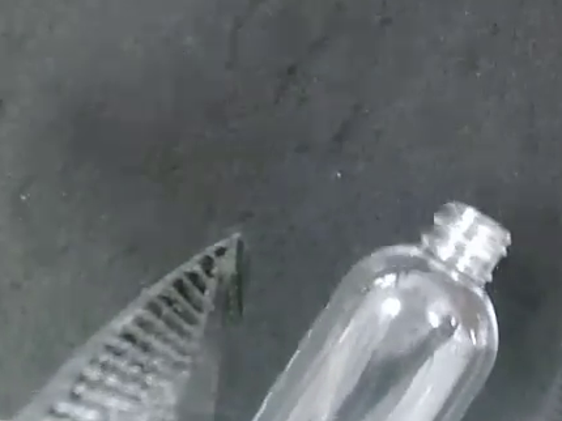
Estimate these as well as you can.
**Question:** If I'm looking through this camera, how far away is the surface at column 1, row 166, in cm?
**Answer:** 22.2 cm

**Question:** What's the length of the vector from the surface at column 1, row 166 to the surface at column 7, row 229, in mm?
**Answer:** 24 mm

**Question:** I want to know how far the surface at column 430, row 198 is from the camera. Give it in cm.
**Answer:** 17.1 cm

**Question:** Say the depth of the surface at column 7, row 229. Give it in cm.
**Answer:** 21.7 cm

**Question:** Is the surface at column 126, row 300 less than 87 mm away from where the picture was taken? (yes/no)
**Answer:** no

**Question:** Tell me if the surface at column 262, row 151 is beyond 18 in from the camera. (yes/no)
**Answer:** no

